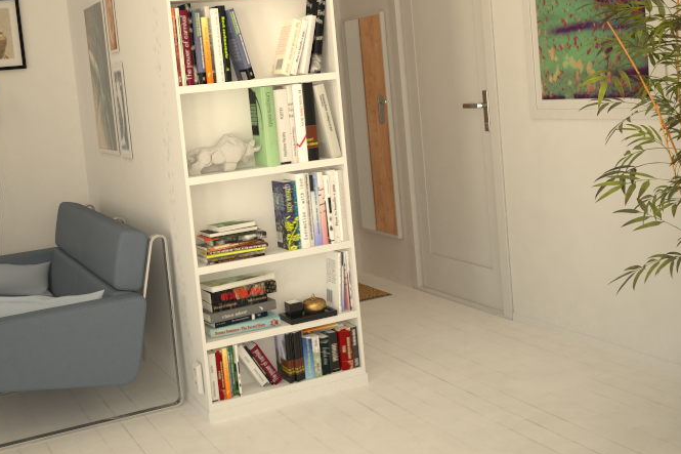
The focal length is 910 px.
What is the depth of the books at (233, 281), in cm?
376.7
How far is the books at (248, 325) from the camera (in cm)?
378.3
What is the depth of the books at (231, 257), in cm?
371.5
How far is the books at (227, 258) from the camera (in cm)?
372.1
